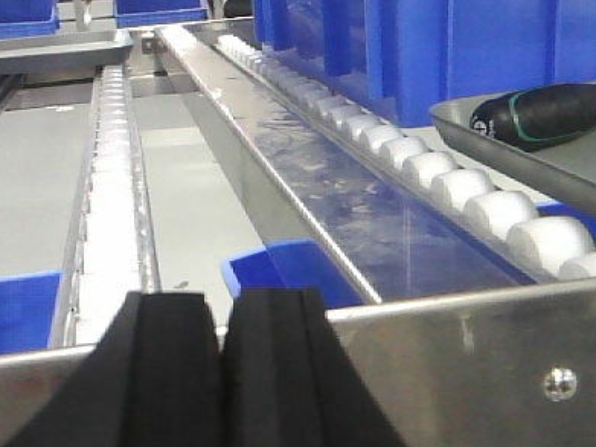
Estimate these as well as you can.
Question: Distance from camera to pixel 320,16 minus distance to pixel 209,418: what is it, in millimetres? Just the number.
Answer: 457

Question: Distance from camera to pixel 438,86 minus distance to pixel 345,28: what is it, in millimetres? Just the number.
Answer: -87

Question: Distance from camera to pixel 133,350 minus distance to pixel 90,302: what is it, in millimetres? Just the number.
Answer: -163

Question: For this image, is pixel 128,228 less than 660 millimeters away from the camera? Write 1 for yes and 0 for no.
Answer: 1

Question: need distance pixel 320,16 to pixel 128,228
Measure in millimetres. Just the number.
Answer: 283

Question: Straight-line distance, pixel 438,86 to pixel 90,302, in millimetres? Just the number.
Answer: 261

